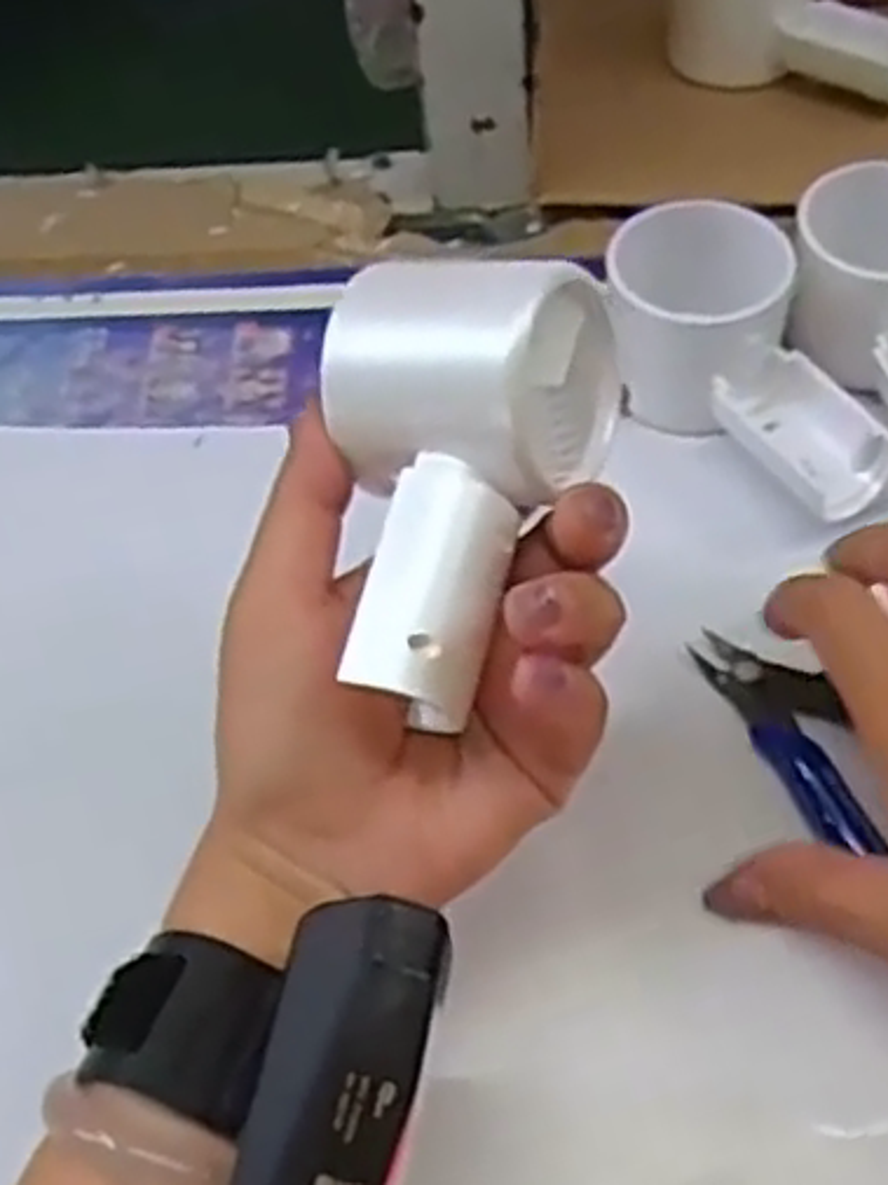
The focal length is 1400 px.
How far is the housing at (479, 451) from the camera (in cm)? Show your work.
Opposite edges: (456, 258), (456, 734)
Real size ~ 10.9 cm
Size in the image = 734 - 258 = 476 px
Depth = focal length * real size / size in the image = 1400 * 10.9 / 476 = 32.1 cm
